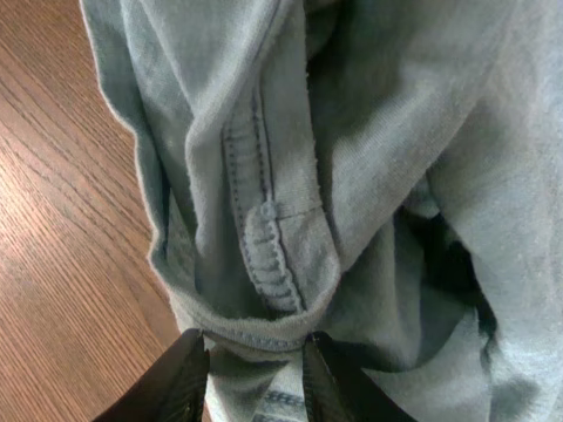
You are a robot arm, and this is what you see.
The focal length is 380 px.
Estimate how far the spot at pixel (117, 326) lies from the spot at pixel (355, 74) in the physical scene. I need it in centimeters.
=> 15.4 cm
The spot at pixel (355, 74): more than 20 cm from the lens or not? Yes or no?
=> no
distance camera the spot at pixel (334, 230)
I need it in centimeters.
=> 8.2 cm
